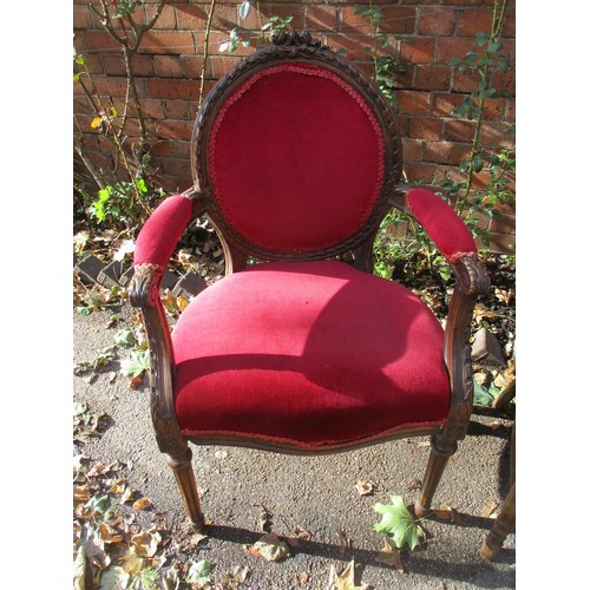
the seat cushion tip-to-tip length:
1.9 ft
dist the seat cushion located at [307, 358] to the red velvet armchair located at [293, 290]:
0.8 ft
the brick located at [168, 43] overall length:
0.6 ft
